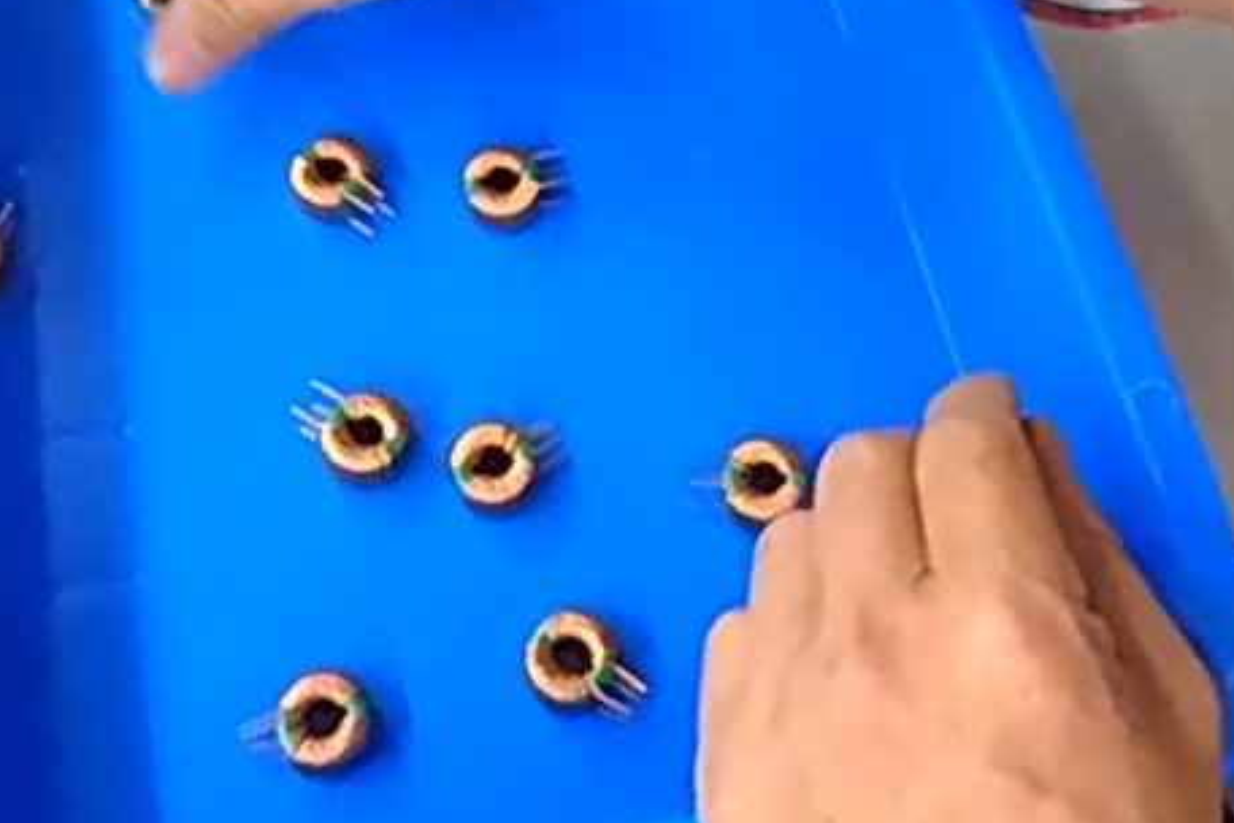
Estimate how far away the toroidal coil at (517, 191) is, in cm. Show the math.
Opposite edges: (462, 186), (563, 186)
True size ≈ 2.7 cm
Size in pixels = 563 − 462 = 101 px
Focal length ≈ 1710 px
Distance from the camera = focal length × true size / size in pixels = 1710 × 2.7 / 101 = 45.7 cm
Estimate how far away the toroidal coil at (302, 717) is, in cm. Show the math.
Opposite edges: (243, 727), (375, 726)
True size ≈ 3.0 cm
Size in pixels = √((375 − 243)² + (727 − 726)²) = 132 px
Distance from the camera = focal length × true size / size in pixels = 1710 × 3.0 / 132 = 38.9 cm
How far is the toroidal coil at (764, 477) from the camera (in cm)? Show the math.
Opposite edges: (719, 479), (809, 479)
True size ≈ 2.2 cm
Size in pixels = 809 − 719 = 90 px
Distance from the camera = focal length × true size / size in pixels = 1710 × 2.2 / 90 = 41.8 cm
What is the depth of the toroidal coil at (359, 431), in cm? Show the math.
Opposite edges: (299, 429), (413, 429)
True size ≈ 2.8 cm
Size in pixels = 413 − 299 = 114 px
Distance from the camera = focal length × true size / size in pixels = 1710 × 2.8 / 114 = 42.0 cm
